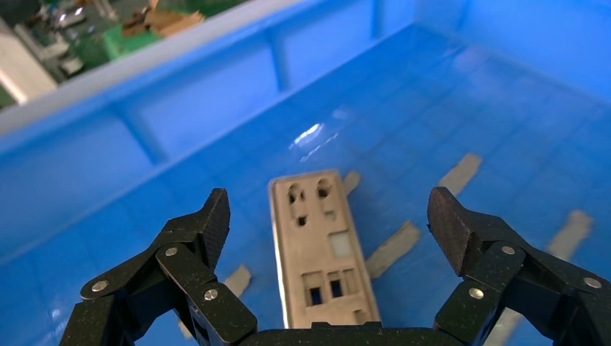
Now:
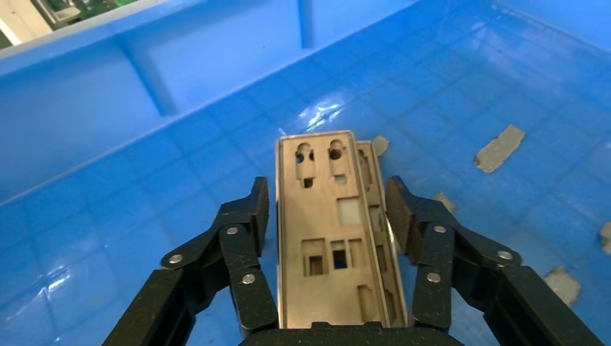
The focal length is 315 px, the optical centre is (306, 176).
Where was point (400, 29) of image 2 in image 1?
[368, 66]
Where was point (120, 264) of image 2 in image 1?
hidden
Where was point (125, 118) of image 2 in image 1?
[118, 169]
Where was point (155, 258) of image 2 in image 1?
hidden
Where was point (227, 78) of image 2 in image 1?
[210, 124]
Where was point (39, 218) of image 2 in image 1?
[40, 268]
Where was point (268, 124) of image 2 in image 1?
[250, 165]
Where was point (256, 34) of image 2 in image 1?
[234, 84]
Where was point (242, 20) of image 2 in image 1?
[221, 74]
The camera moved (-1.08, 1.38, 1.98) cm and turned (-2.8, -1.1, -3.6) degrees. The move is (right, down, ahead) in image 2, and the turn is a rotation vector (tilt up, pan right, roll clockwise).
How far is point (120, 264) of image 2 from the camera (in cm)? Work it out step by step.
Same point in image 1: hidden, so can't triangulate
Depth ≈ 16.7 cm
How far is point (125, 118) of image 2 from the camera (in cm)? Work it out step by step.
Same point in image 1: (118, 169)
Lens distortion: small
With the camera's turn undone = (118, 169) rotated by (2.8, 1.1, 3.6) degrees = (127, 142)
Disparity in y = 142 − 118 = 24 px
Pixels from centre = 142 − 176 = -34 px
Depth = (focal length × move down − pixels from centre × move ahead) / disparity = (315 × 1.38 − (-34) × 1.98) / 24 = (434.7 − (-67.32)) / 24 = 502.02 / 24 = 20.9 cm
